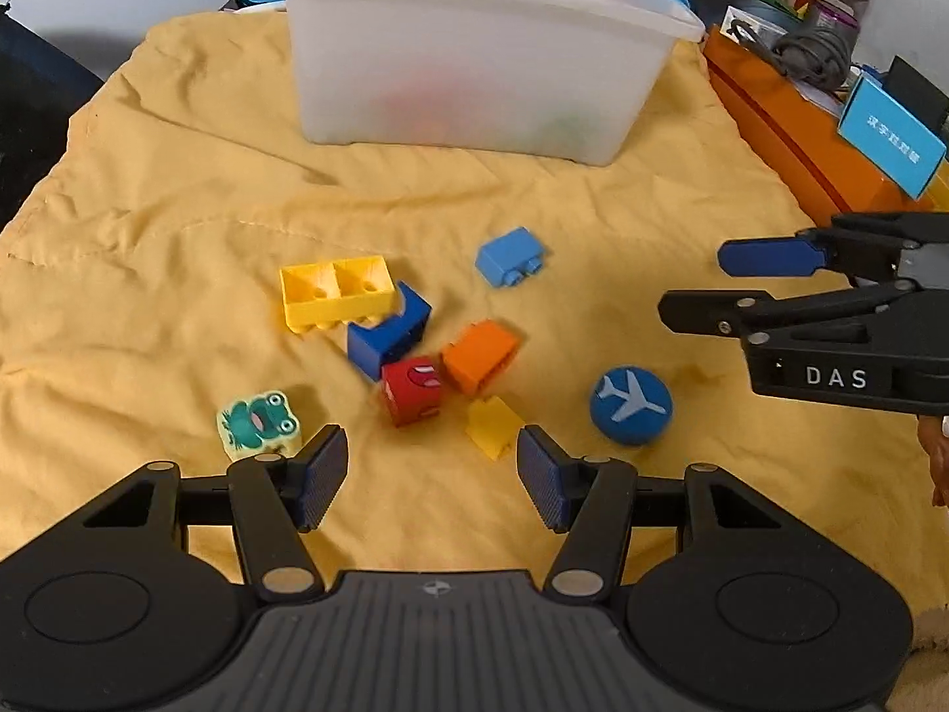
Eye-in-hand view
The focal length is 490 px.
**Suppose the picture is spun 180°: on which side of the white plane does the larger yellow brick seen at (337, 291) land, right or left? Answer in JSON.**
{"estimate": "right"}

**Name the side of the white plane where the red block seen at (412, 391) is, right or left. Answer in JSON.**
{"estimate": "left"}

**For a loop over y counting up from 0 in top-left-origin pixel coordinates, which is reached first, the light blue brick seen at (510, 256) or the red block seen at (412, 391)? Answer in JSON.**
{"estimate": "the light blue brick"}

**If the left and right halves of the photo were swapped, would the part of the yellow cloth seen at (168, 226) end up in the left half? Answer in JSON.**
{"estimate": "no"}

